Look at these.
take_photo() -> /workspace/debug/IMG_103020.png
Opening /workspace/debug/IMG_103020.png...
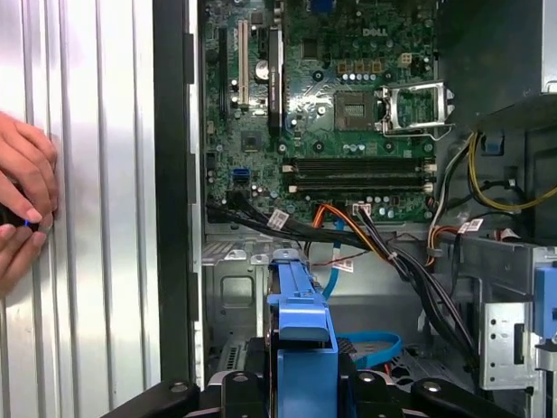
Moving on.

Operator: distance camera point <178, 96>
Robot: About 22.3 centimetres
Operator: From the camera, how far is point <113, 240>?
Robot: About 39.8 centimetres
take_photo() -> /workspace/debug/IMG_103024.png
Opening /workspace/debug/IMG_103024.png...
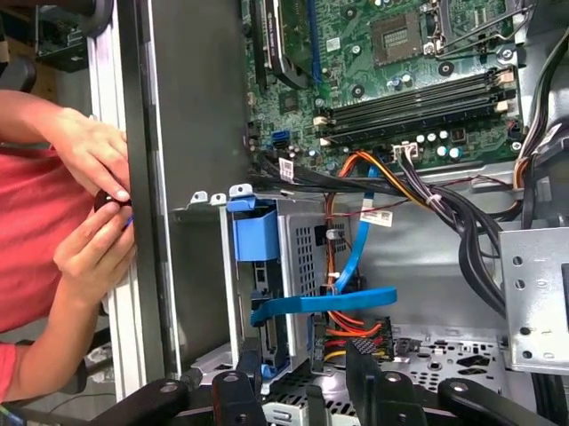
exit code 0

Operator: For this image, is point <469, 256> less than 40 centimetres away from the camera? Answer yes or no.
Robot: Yes
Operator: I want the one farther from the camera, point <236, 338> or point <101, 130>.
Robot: Point <101, 130>
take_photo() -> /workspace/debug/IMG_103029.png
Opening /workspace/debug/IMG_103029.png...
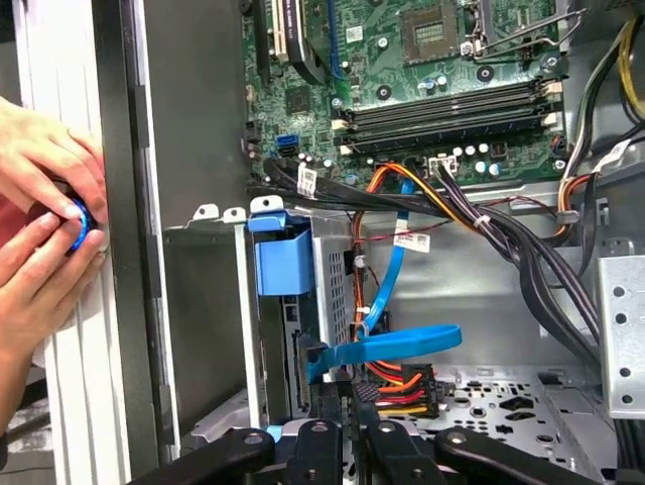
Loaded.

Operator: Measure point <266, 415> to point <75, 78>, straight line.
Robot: About 43.3 centimetres
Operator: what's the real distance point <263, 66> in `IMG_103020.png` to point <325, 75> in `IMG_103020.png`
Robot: About 6.7 centimetres
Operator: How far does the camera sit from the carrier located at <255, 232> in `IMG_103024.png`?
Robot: About 21.7 centimetres
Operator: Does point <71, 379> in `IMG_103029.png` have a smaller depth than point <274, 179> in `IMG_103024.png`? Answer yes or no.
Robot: No
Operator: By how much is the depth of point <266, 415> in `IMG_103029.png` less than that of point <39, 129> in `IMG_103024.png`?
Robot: 29.8 centimetres
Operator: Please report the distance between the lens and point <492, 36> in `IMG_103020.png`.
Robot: About 30.0 centimetres
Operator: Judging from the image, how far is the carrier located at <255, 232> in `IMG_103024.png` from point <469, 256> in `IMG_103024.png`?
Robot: About 12.5 centimetres
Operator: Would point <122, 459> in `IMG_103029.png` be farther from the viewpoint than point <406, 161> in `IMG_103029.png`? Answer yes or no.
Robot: Yes
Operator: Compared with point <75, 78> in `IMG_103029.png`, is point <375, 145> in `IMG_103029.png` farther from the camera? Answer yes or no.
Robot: No
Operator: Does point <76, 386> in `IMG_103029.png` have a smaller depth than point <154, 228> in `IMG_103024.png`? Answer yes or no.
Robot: No
